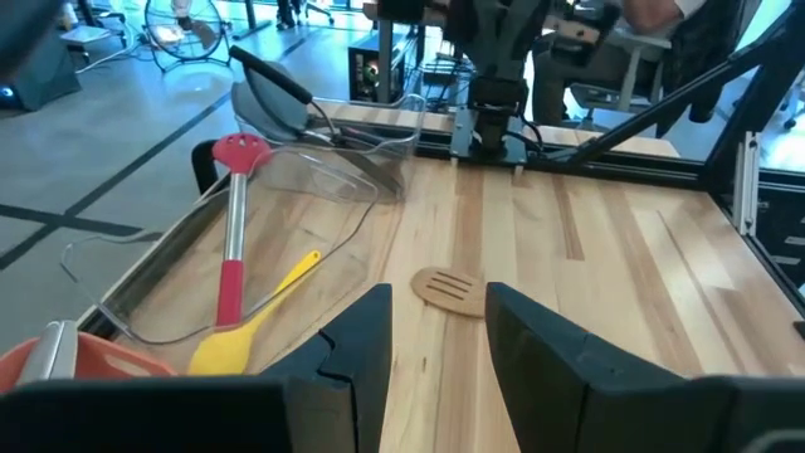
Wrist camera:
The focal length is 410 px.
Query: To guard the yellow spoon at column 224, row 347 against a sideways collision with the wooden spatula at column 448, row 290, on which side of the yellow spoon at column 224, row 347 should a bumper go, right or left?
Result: Right.
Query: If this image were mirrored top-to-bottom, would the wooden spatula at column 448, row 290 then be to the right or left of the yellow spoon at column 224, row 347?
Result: Right.
